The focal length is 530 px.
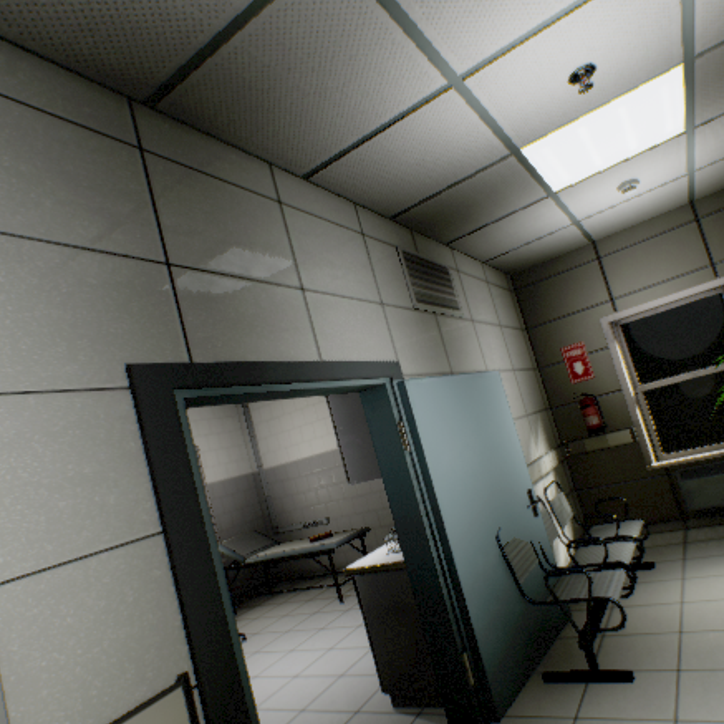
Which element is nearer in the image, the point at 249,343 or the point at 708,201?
the point at 249,343

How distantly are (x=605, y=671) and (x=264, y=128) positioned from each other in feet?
11.7

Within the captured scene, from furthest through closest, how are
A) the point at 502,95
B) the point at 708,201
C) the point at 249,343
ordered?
the point at 708,201, the point at 502,95, the point at 249,343

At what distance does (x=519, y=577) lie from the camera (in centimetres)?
342

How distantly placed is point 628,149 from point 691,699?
3527 mm

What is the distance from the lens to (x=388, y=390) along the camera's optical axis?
3194 millimetres

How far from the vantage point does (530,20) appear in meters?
2.33

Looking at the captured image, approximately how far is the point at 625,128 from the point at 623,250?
259 cm

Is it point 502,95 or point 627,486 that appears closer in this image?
point 502,95

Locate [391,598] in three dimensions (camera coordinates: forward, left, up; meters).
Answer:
(3.42, -0.20, -1.58)

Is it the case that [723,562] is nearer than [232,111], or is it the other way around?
[232,111]

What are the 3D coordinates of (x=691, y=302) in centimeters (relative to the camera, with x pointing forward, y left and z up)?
(558, -355, 63)

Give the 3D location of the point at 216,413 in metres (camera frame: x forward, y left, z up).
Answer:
(8.63, 2.33, -0.85)

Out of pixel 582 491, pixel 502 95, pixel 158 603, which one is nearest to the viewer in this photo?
pixel 158 603

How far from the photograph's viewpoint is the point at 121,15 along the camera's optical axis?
6.08 feet

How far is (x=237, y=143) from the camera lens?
2654 millimetres

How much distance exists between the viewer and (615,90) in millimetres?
3029

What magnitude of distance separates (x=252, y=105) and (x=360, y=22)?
59cm

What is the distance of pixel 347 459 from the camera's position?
362cm

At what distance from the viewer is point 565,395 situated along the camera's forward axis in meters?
6.11

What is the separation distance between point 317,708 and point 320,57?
405 cm

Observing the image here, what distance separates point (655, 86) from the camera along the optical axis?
10.2 ft

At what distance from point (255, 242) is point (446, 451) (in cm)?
170
